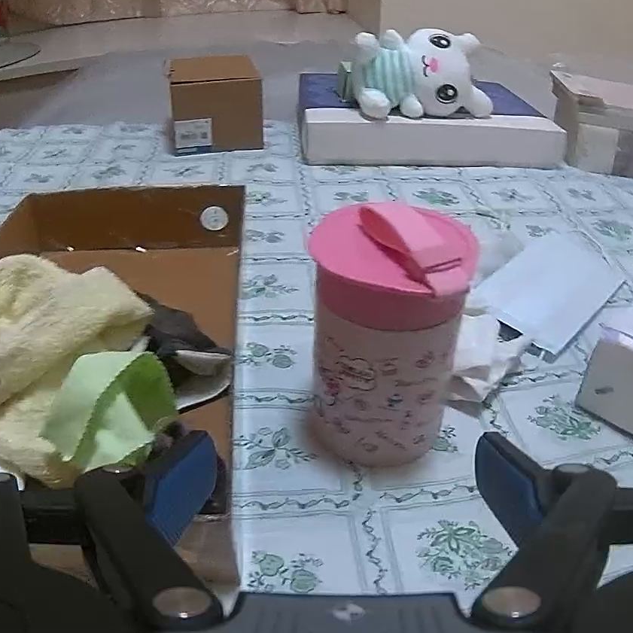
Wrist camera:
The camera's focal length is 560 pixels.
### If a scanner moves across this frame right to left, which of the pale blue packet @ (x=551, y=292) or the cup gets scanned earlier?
The pale blue packet

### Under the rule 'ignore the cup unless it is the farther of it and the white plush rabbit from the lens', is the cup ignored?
Yes

